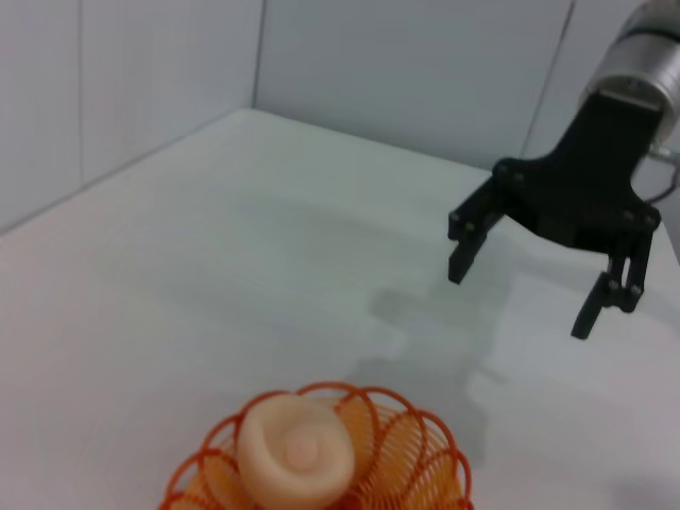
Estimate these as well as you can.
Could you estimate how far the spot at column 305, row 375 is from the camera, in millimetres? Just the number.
448

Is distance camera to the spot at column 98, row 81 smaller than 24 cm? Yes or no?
no

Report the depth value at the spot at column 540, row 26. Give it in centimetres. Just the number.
82.8

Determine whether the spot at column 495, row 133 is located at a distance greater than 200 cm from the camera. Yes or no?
no

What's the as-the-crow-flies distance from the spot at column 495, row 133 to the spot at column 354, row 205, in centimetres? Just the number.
29.9

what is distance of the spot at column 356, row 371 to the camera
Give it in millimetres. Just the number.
464

